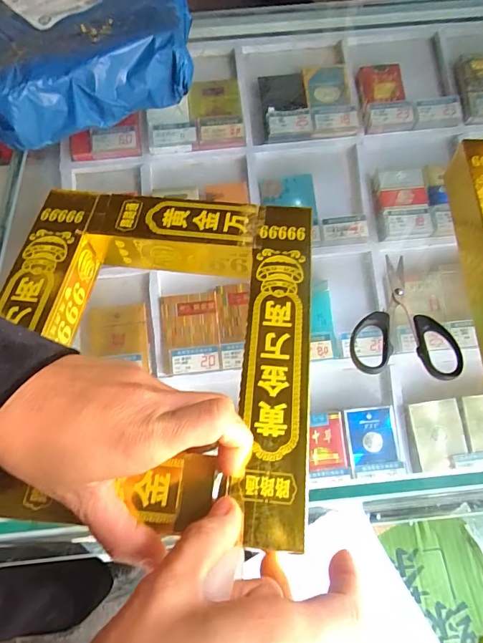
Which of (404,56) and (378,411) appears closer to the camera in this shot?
(378,411)

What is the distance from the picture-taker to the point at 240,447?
0.685ft

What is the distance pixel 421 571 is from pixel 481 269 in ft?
1.109

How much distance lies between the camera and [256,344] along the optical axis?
0.259 metres

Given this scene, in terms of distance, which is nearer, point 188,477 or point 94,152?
point 188,477

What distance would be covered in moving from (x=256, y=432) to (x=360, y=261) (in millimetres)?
320

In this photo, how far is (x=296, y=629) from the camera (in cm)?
14.9

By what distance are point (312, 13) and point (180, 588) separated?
1.982 feet

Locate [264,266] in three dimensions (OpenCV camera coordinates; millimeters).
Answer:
(17, -39, 286)

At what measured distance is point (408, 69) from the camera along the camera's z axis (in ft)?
1.752

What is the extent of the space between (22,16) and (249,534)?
1.731 ft

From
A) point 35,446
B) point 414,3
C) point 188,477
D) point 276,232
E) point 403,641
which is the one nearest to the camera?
point 35,446

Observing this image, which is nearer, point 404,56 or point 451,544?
point 451,544

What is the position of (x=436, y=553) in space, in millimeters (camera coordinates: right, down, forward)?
(208, 247, 430)

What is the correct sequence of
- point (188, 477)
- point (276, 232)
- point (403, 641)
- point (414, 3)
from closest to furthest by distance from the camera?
point (188, 477) < point (276, 232) < point (403, 641) < point (414, 3)

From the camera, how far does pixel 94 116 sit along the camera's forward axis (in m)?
0.411

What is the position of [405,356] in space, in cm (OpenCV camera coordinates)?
(18.9, 4.1, 46.3)

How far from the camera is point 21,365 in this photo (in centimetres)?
20.5

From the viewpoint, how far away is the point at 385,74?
0.479m

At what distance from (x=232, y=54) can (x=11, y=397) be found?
0.509 meters

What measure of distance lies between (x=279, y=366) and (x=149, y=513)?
0.362ft

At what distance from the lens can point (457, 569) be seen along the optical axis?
42.4 centimetres

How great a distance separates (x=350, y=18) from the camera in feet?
1.628
